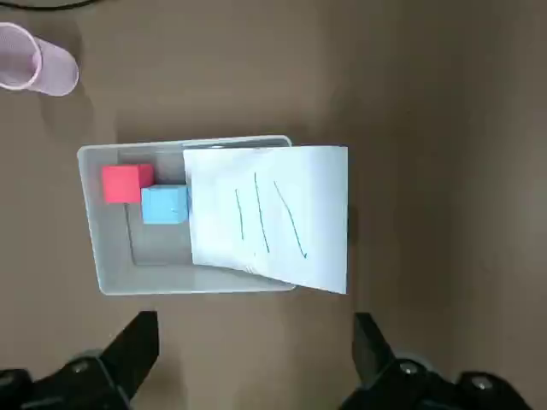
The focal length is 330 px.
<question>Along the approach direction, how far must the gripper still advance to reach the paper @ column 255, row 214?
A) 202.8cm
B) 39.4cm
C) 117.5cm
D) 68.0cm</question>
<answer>B</answer>
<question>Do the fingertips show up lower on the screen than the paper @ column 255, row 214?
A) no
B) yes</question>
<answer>B</answer>
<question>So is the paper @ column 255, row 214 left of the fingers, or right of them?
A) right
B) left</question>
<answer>B</answer>
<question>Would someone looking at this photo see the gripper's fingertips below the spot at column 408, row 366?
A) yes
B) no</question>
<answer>B</answer>
